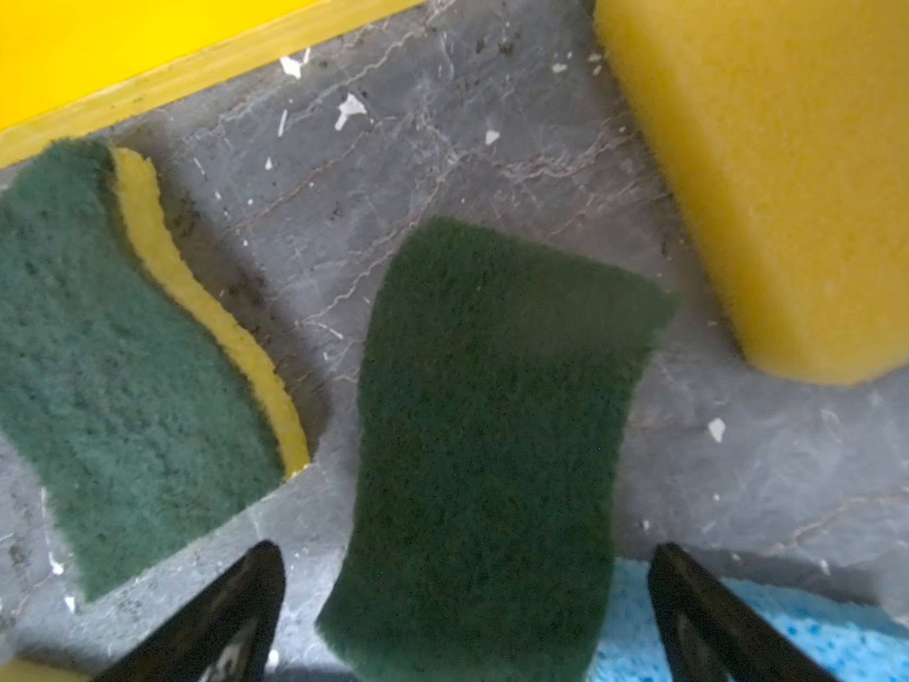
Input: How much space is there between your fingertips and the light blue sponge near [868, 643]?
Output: 3.8 in
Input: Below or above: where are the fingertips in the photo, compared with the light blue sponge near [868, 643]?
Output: above
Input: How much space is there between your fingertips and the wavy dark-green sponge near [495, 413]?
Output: 1.3 in
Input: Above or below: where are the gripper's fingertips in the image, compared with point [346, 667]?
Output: above
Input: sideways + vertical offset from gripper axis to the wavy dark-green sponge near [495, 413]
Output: right 0.2 in and up 1.2 in
